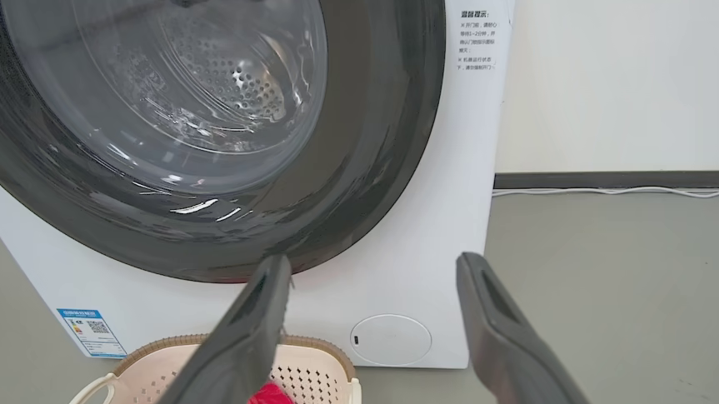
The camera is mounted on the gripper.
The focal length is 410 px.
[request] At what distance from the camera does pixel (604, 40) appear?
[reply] 805 mm
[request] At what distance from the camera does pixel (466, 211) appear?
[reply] 456 mm
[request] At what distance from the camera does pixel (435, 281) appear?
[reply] 523 mm
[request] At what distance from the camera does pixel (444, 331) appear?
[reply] 572 mm
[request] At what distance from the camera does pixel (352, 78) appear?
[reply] 362 mm
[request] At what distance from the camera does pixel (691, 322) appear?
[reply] 611 mm
